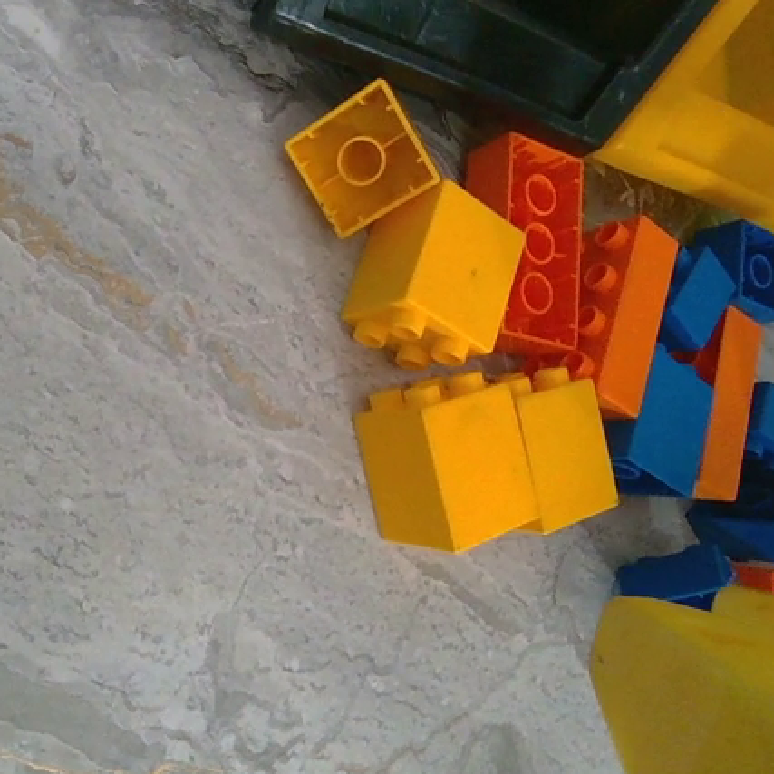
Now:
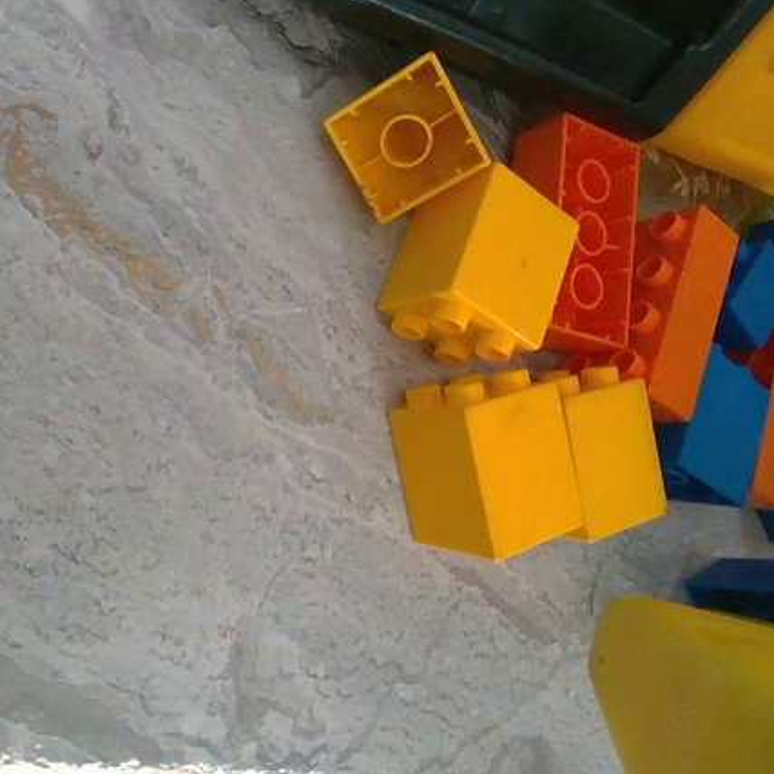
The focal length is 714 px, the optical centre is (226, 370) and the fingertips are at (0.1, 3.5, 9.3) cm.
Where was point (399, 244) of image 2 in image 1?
[359, 257]
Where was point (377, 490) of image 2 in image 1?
[345, 490]
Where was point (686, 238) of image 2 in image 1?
[628, 246]
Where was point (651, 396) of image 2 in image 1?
[600, 394]
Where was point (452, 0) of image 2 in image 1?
[399, 31]
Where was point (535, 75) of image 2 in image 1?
[481, 96]
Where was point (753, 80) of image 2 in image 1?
[683, 98]
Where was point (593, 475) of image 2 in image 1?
[546, 470]
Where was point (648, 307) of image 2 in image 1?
[595, 311]
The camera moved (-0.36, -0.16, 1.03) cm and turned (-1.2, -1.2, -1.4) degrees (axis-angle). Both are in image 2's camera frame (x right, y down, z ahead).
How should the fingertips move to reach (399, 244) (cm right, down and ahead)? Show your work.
Same point in image 1: (359, 257)
Lens distortion: small
Corrected for the turn = (359, 257) rotated by (1.2, 1.2, 1.4) degrees = (378, 245)
Shift in x = 378 - 399 = -21 px
Pixels from centre = 378 - 226 = 152 px
Depth = (focal length × move right - pixels from centre × move ahead) / shift = (714 × (-0.36) - 152 × 1.03) / (-21) = (-257.04 - 156.56) / (-21) = -413.6 / (-21) = 19.7 cm
Right of the camera = (x - centre x) × depth / focal length = (399 - 226) × 19.7 / 714 = 4.8 cm
Down from the camera = (y - centre y) × depth / focal length = (244 - 370) × 19.7 / 714 = -3.5 cm
From the fingertips = (right, down, depth) - fingertips = (4.8, -3.5, 19.7) - (0.1, 3.5, 9.3) = (4.7, -7.0, 10.4) cm
Is that point where the fingertips would close? no
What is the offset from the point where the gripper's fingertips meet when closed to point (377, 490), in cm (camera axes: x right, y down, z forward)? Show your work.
Same point in image 1: (345, 490)
Lens distortion: small
Corrected for the turn = (345, 490) rotated by (1.2, 1.2, 1.4) degrees = (357, 478)
Shift in x = 357 - 377 = -20 px
Pixels from centre = 357 - 226 = 131 px
Depth = (focal length × move right - pixels from centre × move ahead) / shift = (714 × (-0.36) - 131 × 1.03) / (-20) = (-257.04 - 134.93) / (-20) = -391.97 / (-20) = 19.6 cm
Right of the camera = (x - centre x) × depth / focal length = (377 - 226) × 19.6 / 714 = 4.1 cm
Down from the camera = (y - centre y) × depth / focal length = (490 - 370) × 19.6 / 714 = 3.3 cm
From the fingertips = (right, down, depth) - fingertips = (4.1, 3.3, 19.6) - (0.1, 3.5, 9.3) = (4.0, -0.2, 10.3) cm
Is that point where the fingertips would close? no
